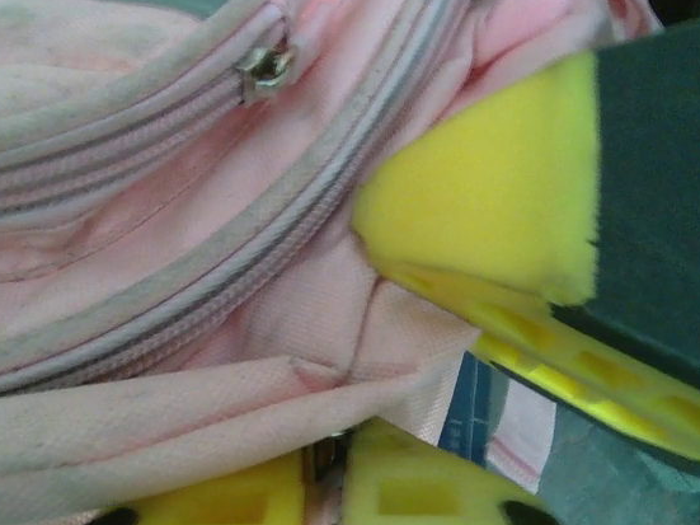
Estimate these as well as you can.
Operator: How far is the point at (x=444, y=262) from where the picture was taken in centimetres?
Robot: 6.8
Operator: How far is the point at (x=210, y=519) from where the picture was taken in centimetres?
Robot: 6.1
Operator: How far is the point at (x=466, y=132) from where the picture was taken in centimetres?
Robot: 7.2
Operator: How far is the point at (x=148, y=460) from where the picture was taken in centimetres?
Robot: 6.3
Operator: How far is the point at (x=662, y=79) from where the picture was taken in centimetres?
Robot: 6.2
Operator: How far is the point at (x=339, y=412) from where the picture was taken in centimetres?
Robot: 7.3
